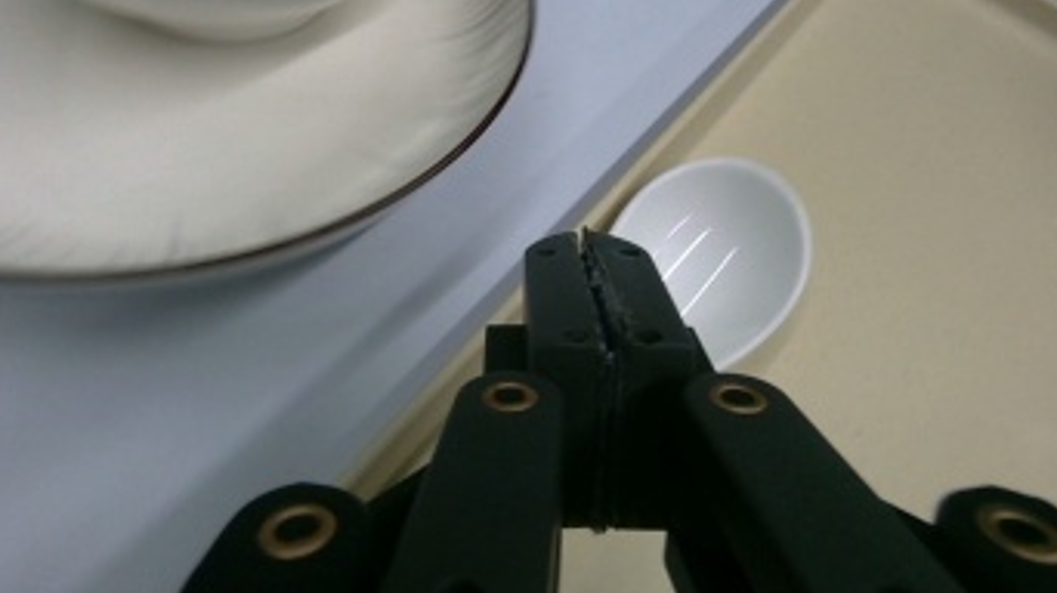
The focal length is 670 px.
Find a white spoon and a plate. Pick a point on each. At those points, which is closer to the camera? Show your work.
White spoon: pixel (715, 217), depth ~ 17.8 cm
Plate: pixel (97, 146), depth ~ 15.3 cm
Depths: 15.3 < 17.8
Answer: plate
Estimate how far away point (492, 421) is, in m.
0.06
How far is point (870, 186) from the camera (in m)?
0.21
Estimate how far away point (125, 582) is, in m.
0.12
